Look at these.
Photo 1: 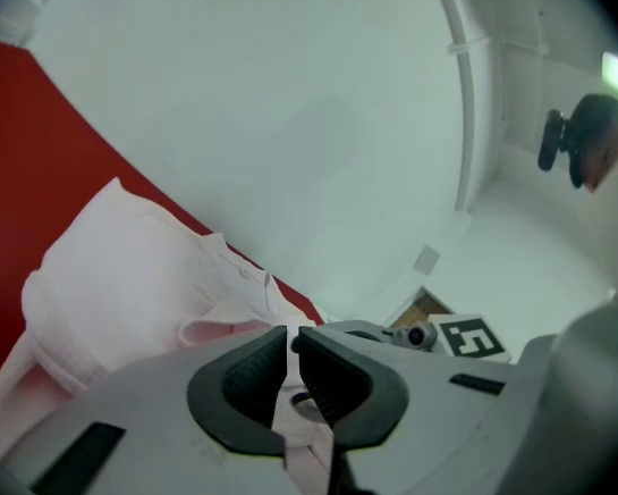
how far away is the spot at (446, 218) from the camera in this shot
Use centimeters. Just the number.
124.5
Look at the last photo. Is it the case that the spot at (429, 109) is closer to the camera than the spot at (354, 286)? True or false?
true
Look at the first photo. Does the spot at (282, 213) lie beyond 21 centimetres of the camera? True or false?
true
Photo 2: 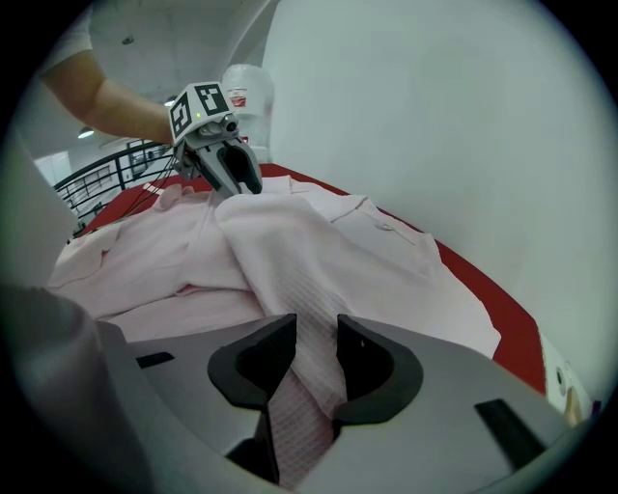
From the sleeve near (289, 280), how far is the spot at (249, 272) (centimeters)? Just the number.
3.7
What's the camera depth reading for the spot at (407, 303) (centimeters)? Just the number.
12.9
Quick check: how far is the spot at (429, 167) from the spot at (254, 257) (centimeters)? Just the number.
38.2
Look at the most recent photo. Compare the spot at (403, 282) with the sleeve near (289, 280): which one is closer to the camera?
sleeve near (289, 280)
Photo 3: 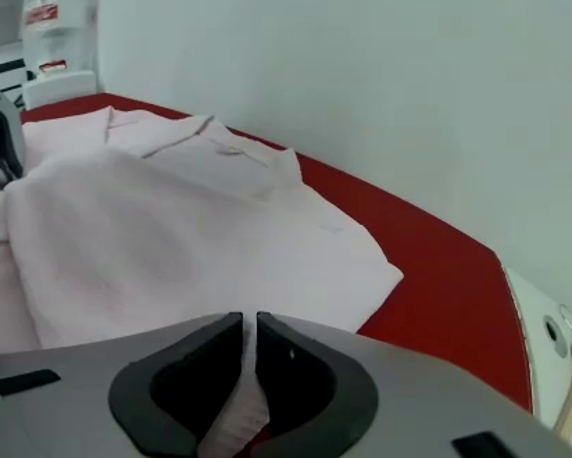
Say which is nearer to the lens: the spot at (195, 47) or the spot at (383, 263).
spot at (383, 263)
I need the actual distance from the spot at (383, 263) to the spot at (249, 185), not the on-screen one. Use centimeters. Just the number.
14.7
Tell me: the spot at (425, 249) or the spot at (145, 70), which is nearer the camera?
spot at (425, 249)
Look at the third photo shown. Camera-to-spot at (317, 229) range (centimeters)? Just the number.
18.1
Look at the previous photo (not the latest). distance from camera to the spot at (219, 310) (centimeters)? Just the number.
9.7
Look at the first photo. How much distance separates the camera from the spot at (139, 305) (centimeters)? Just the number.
10.0
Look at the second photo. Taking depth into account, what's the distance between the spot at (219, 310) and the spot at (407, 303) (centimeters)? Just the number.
17.1
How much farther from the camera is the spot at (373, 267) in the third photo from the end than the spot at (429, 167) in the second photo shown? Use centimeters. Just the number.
68.6
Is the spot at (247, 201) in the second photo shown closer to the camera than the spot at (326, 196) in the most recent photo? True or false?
true
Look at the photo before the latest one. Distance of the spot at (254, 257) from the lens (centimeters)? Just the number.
14.3
